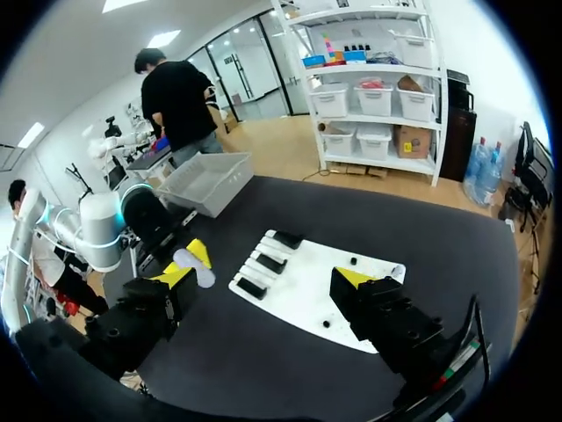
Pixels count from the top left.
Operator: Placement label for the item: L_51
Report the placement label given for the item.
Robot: The placement label is L_51.
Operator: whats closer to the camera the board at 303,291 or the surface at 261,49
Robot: The board at 303,291.
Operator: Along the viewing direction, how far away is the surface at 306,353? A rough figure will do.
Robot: 8 inches.
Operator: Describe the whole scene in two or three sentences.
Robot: A dark tabletop holds a white board with black pieces on it and a pale plastic bin, with black gripper parts with yellow tips in the foreground. Behind it, a person in a black shirt stands with their back to the camera, near white shelves filled with bins. A white robot arm and another person are visible on the left.
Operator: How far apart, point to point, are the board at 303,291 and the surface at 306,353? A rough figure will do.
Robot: 4 inches.
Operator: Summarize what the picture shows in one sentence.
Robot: The picture shows a robot workspace in a bright room, with a white board and a plastic bin on a dark table and people and shelves in the background.
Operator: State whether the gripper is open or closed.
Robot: The gripper is open.
